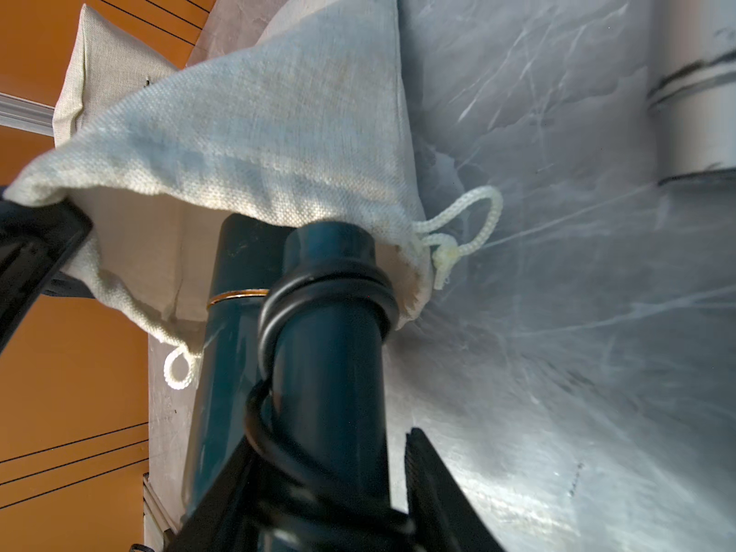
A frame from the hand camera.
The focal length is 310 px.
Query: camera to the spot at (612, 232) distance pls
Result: Roughly 121mm from the viewpoint.
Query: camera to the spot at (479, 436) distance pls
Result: Roughly 152mm from the viewpoint.
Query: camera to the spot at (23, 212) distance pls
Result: Roughly 79mm from the viewpoint.
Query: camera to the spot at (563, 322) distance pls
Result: Roughly 131mm from the viewpoint.
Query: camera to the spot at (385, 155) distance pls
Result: Roughly 120mm from the viewpoint.
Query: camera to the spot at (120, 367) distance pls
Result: Roughly 632mm from the viewpoint.
